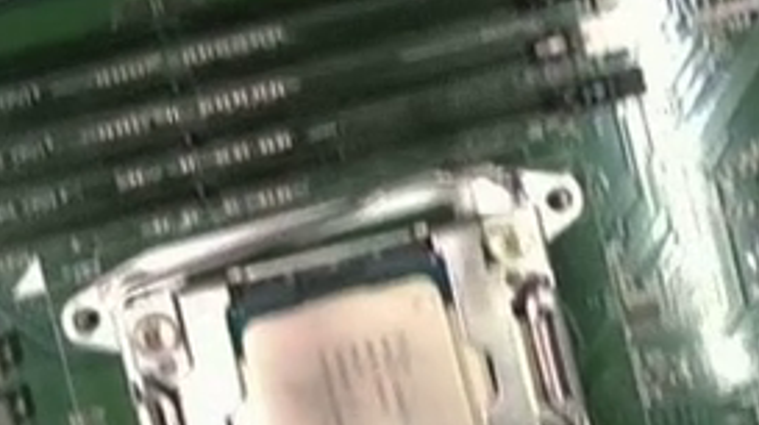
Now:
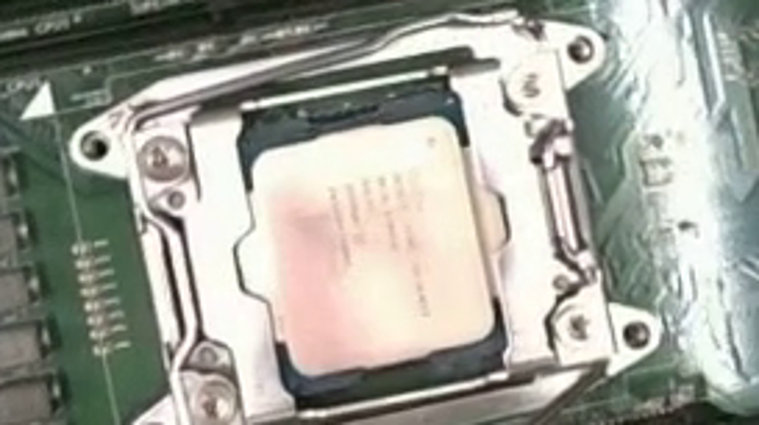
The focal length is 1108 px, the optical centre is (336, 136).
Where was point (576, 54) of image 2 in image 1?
[555, 204]
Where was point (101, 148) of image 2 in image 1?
[93, 320]
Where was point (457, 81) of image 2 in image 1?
[439, 240]
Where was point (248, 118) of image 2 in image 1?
[236, 286]
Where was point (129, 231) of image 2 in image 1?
[125, 404]
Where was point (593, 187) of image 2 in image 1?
[577, 334]
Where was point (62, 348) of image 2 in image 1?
out of view
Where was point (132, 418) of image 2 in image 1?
out of view
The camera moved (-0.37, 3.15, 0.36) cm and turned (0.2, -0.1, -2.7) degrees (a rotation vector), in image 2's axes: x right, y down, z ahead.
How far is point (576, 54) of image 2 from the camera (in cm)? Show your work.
Same point in image 1: (555, 204)
Lens distortion: small
With the camera's turn undone = (555, 204) rotated by (-0.2, 0.1, 2.7) degrees = (554, 218)
Disparity in y = 218 − 54 = 164 px
Pixels from centre = 218 − 136 = 82 px
Depth = (focal length × move down − pixels from centre × move ahead) / disparity = (1108 × 3.15 − 82 × 0.36) / 164 = (3490.2 − 29.52) / 164 = 3460.68 / 164 = 21.1 cm
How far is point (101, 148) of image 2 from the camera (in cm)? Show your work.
Same point in image 1: (93, 320)
Lens distortion: small
With the camera's turn undone = (93, 320) rotated by (-0.2, 0.1, 2.7) degrees = (86, 312)
Disparity in y = 312 − 148 = 164 px
Pixels from centre = 312 − 136 = 176 px
Depth = (focal length × move down − pixels from centre × move ahead) / disparity = (1108 × 3.15 − 176 × 0.36) / 164 = (3490.2 − 63.36) / 164 = 3426.84 / 164 = 20.9 cm
